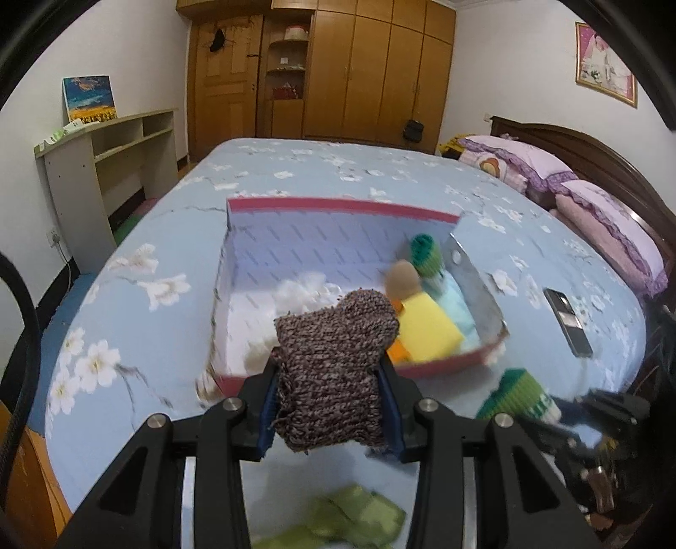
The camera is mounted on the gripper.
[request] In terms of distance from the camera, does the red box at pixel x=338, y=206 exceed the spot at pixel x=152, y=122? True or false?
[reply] false
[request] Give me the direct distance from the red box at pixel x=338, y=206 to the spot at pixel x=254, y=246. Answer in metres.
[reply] 0.104 metres
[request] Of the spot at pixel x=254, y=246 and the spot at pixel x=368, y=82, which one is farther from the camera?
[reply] the spot at pixel x=368, y=82
